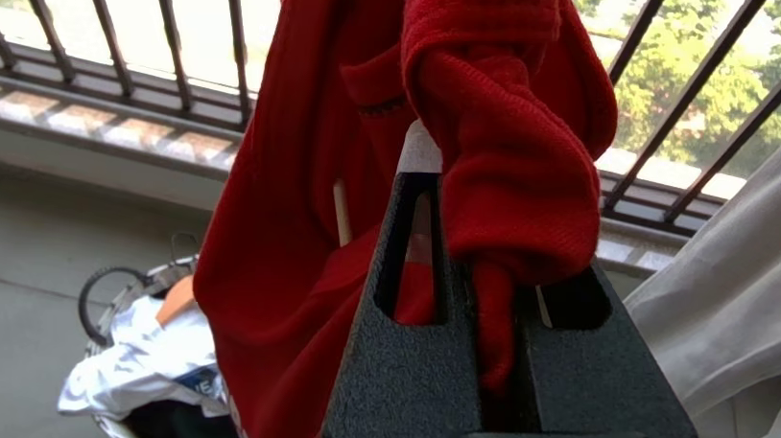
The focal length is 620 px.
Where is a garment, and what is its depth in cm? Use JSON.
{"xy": [158, 360], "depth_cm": 95.4}
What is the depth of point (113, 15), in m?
1.113
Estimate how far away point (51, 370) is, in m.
1.196
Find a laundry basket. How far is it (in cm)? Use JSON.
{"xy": [154, 282], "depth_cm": 103.6}
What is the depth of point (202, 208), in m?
1.303
